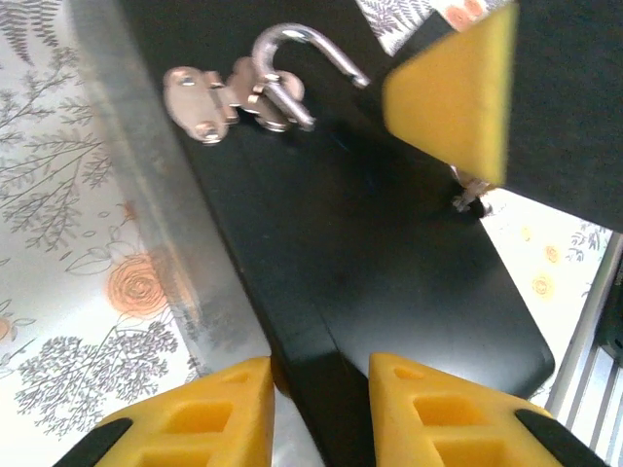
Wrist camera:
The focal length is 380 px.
depth from camera for the point at (x=288, y=248)
Round it.
10 cm or so.
How far into the scene is the point at (x=504, y=377), counting from the camera? Round it.
Looks like 11 cm.
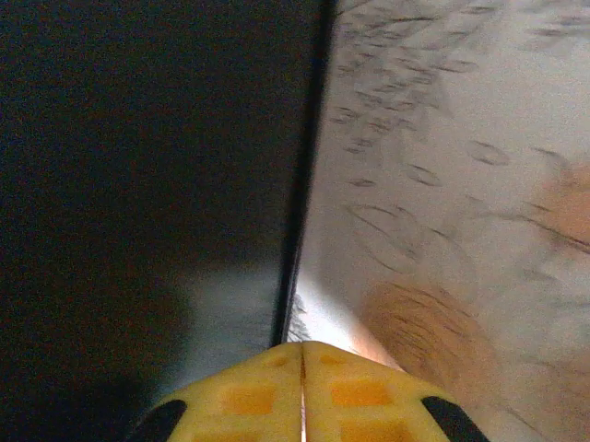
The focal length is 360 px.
depth from camera for the point at (x=501, y=261)
Round it.
7 cm or so.
How far into the scene is the point at (x=325, y=426), counting from the camera? Round it.
Looks like 6 cm.
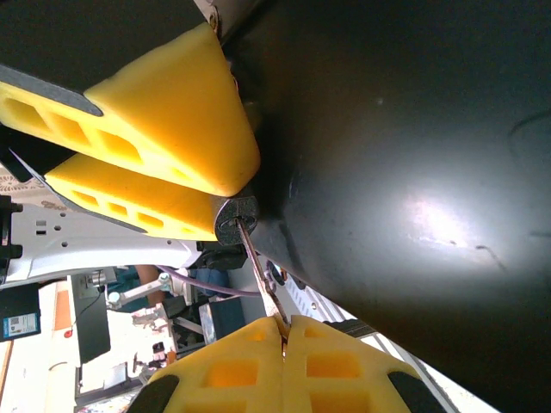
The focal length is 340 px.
depth from camera for the point at (x=176, y=76)
Round it.
7 cm or so.
How far into the scene is the point at (x=384, y=185), counting from the camera? Round it.
Looks like 6 cm.
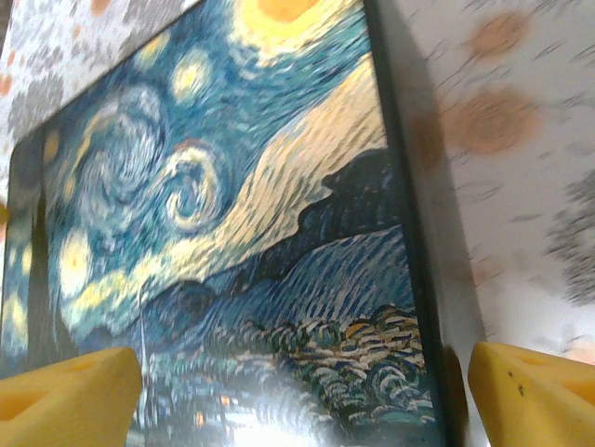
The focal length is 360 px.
depth from camera for the point at (x=576, y=20)
Round it.
14 cm or so.
How far into the scene is the point at (x=445, y=163), counting from the camera? Round it.
Looks like 16 cm.
